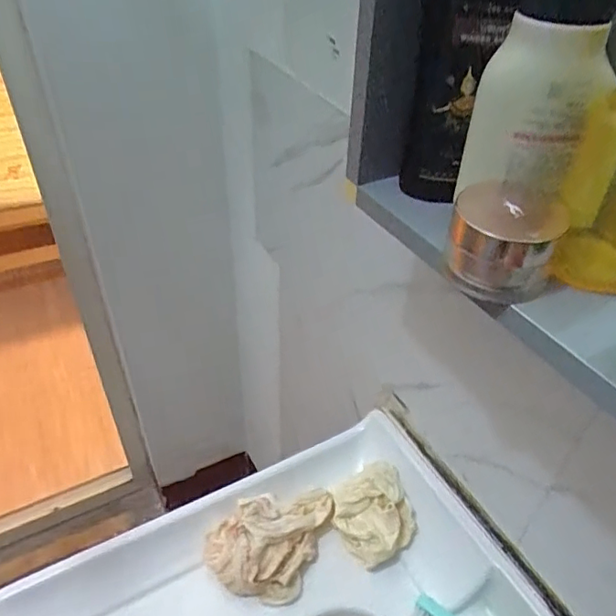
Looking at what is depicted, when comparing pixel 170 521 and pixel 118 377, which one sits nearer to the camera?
pixel 170 521

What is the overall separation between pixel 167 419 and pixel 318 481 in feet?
2.867

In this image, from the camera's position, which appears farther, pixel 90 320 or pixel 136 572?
pixel 90 320

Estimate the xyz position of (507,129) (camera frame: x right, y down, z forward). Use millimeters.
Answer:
(111, -100, 299)

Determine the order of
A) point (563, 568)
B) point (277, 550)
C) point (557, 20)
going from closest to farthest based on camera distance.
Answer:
point (557, 20) < point (563, 568) < point (277, 550)

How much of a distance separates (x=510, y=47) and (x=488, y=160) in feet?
0.195

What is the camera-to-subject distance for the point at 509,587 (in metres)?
0.519

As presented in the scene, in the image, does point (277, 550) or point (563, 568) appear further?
point (277, 550)

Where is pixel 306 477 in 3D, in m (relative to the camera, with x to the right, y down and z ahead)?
(-0.002, 0.193, 0.609)

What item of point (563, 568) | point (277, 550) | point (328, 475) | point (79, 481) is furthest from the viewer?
point (79, 481)

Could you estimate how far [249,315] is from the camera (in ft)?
3.896

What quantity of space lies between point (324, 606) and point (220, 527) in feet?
0.433

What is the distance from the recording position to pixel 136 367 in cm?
130.1

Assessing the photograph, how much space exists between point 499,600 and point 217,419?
96.8cm

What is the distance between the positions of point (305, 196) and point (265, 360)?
595mm

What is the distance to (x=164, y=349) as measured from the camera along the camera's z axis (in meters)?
1.271

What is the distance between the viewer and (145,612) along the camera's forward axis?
1.742 ft

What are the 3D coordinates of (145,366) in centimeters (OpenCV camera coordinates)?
(-39.6, 14.2, 130.5)

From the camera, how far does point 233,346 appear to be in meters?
1.274

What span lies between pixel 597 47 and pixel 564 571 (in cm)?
43.0

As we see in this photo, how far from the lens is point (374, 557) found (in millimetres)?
550

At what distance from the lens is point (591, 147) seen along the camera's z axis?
278 mm

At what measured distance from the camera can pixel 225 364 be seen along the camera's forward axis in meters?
1.309
